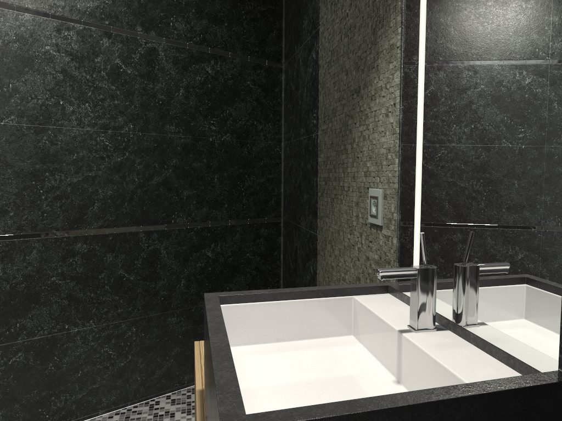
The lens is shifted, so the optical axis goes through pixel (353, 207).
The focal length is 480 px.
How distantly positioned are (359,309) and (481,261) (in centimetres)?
52

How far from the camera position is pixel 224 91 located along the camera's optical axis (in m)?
3.18

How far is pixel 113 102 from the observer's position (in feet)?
8.83

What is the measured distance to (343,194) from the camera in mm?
2155

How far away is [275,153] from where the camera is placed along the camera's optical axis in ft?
11.5

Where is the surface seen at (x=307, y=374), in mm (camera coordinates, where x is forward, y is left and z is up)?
(1220, 117, -427)

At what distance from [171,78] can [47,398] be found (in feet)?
6.27

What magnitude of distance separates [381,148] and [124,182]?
176cm

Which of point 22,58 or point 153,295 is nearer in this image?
point 22,58

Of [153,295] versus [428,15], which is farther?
[153,295]

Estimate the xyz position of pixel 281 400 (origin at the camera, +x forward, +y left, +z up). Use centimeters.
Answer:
(108, 16, -44)

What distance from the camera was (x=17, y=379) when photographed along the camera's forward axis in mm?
2448

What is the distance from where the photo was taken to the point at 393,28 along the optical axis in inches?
63.7

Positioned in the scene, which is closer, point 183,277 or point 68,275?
point 68,275

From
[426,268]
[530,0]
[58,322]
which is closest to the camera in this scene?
[530,0]

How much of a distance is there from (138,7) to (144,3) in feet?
0.16

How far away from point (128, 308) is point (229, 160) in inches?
43.9

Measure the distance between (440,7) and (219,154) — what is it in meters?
2.25

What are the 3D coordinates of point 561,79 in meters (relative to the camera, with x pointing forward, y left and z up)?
(0.83, -0.36, 0.22)

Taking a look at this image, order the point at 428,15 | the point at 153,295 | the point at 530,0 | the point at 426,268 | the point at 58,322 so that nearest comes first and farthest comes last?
1. the point at 530,0
2. the point at 426,268
3. the point at 428,15
4. the point at 58,322
5. the point at 153,295

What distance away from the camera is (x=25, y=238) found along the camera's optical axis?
7.99 ft

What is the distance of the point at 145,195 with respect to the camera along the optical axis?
9.35 feet

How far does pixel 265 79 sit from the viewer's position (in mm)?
3402
